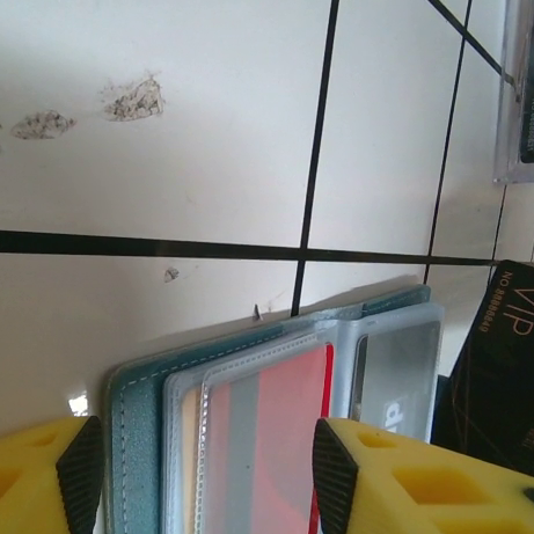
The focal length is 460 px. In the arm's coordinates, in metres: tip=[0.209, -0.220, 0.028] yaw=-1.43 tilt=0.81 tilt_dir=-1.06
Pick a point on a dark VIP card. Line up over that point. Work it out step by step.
Dark VIP card: pixel (506, 407)
Spot straight below the gripper: (168, 415)
Error right in the picture ≈ 0.143 m
Error up in the picture ≈ -0.037 m
Picture right, in the arm's axes = (cos(yaw), sin(yaw)) = (cos(-1.43), sin(-1.43)) = (0.140, -0.990)
Picture up, in the arm's axes = (-sin(yaw), cos(yaw)) = (0.990, 0.140)
Move = error right · picture right + error up · picture up = 0.143 · (0.140, -0.990) + (-0.037) · (0.990, 0.140) = (-0.017, -0.147) m
Goal = tip + move = (0.209, -0.220) + (-0.017, -0.147) = (0.192, -0.367) m
Length of the move = √((-0.017)² + (-0.147)²) = 0.148 m
Lined up before the move (within 0.02 m)? 0.148 ≥ 0.02, so no
